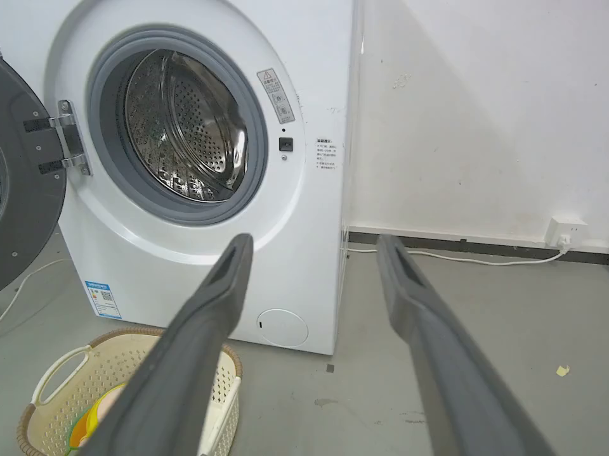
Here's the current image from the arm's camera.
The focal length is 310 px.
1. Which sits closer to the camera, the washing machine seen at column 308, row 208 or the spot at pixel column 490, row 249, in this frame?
The washing machine seen at column 308, row 208
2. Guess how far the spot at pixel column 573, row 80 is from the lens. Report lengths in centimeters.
About 78.4cm
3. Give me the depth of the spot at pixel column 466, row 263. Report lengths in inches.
About 40.3in
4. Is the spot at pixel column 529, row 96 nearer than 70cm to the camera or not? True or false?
False
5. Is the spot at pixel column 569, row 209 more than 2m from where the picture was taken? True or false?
False
